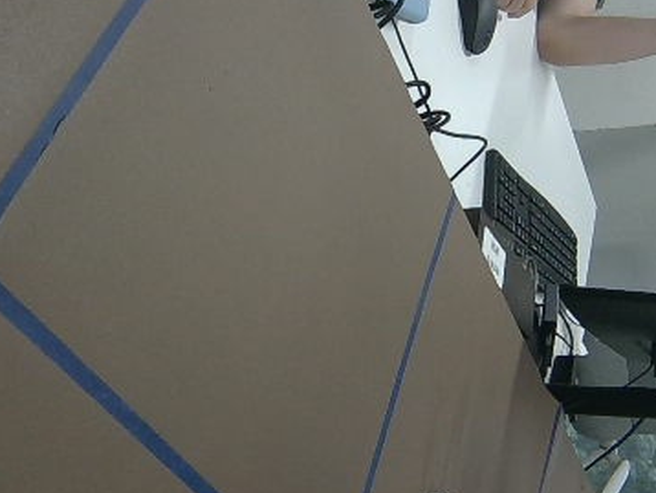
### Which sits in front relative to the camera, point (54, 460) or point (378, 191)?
point (54, 460)

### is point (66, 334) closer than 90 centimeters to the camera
yes

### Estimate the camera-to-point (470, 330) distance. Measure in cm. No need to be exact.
~86 centimeters

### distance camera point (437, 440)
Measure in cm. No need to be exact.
~78 centimeters

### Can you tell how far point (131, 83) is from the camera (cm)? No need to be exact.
~44 centimeters

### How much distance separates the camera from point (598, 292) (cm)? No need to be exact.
~100 centimeters

